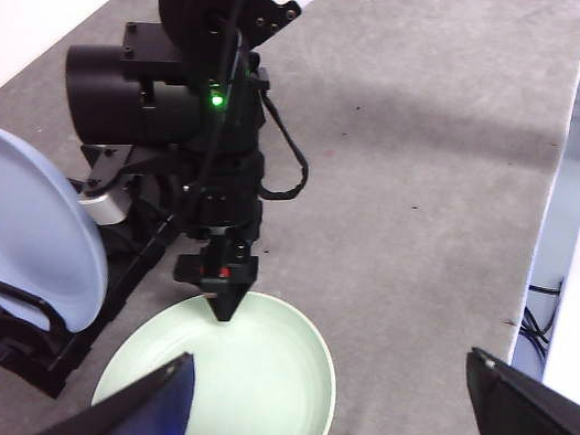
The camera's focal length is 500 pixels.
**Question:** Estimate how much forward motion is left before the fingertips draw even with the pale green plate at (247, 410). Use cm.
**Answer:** about 24.6 cm

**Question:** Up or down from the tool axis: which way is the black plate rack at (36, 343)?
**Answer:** down

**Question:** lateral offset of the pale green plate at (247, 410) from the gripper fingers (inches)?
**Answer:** left 2.8 in

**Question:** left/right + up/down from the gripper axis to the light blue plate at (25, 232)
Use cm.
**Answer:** left 27.5 cm / down 5.9 cm

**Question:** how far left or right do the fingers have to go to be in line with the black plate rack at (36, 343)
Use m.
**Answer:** left 0.268 m

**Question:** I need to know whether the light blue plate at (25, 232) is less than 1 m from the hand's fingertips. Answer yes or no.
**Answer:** yes

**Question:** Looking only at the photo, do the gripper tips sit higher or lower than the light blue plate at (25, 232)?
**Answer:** lower

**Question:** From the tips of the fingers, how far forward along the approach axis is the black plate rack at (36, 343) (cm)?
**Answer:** about 29.8 cm

